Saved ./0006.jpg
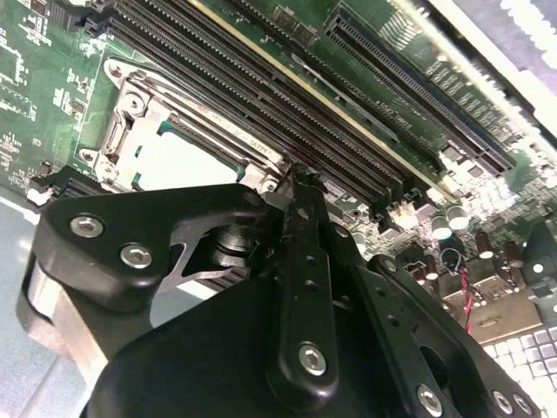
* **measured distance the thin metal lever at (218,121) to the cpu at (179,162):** 0.028 metres
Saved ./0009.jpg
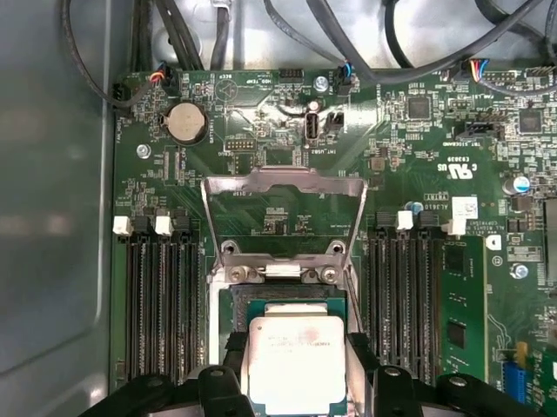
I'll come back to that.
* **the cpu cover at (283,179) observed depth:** 0.179 metres
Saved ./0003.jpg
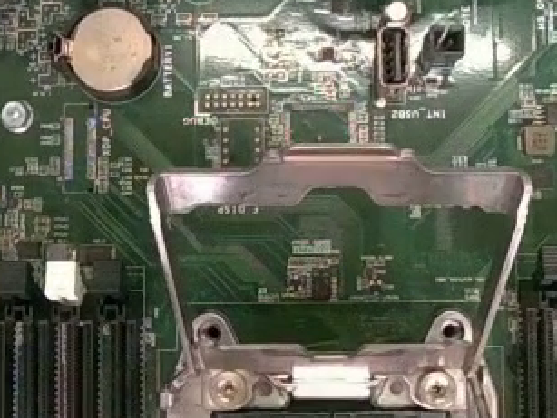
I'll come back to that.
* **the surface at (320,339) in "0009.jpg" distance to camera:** 0.156 metres
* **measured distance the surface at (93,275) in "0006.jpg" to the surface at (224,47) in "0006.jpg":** 0.094 metres
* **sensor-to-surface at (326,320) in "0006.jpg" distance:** 0.073 metres
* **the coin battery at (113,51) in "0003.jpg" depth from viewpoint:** 0.169 metres
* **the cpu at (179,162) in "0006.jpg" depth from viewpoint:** 0.159 metres
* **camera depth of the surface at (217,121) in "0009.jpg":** 0.183 metres
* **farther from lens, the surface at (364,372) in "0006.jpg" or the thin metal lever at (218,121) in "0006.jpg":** the thin metal lever at (218,121) in "0006.jpg"
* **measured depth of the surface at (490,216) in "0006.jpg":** 0.161 metres
